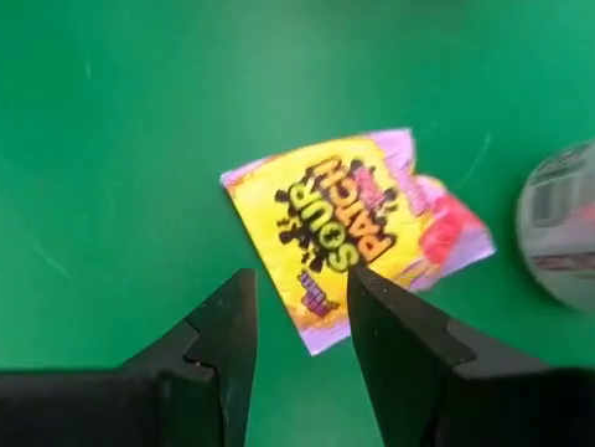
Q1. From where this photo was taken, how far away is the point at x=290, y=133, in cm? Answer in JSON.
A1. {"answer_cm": 16.0}

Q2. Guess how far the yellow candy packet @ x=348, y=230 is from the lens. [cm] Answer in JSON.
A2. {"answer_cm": 14.4}

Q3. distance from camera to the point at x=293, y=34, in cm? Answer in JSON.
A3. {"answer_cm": 16.7}

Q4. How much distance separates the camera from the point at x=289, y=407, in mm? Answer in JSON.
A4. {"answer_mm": 146}

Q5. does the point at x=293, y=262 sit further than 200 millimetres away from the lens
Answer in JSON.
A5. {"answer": false}

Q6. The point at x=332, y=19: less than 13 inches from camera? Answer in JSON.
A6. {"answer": true}

